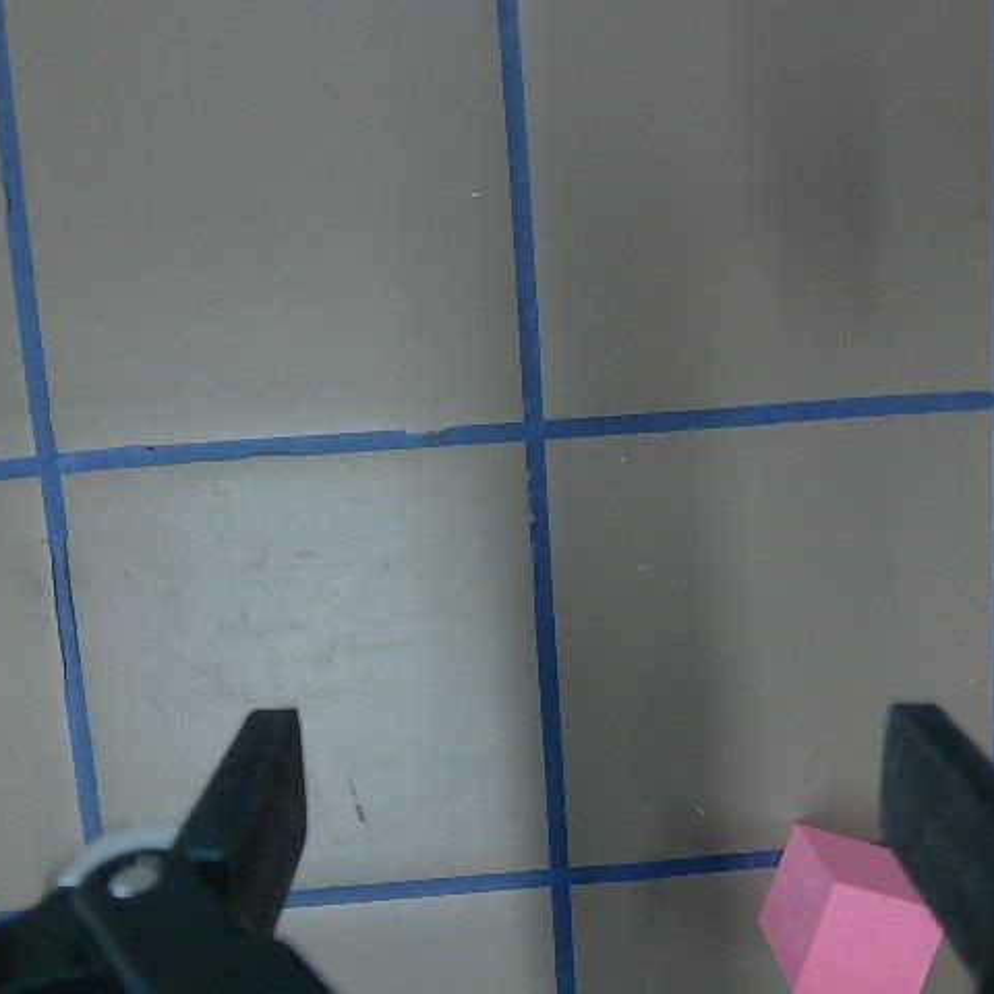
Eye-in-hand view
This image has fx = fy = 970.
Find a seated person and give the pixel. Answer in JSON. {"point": null}
